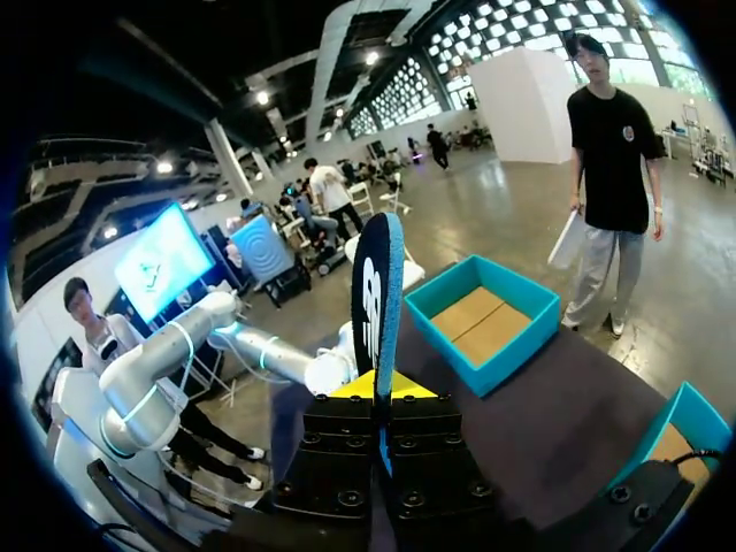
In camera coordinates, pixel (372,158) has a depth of 656 centimetres.
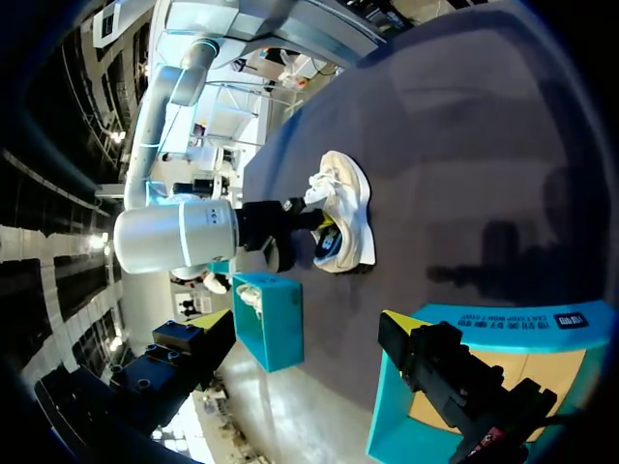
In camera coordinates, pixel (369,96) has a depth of 41 centimetres.
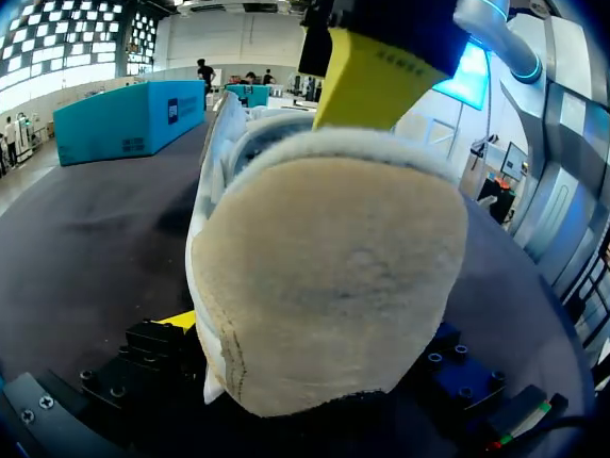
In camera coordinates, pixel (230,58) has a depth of 391 centimetres.
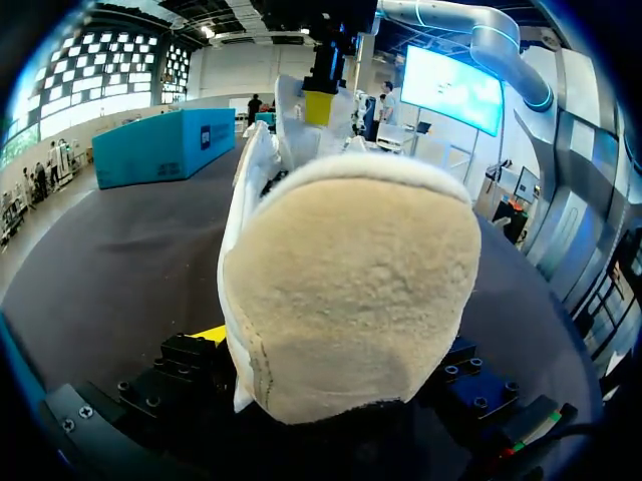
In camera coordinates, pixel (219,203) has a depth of 27 centimetres.
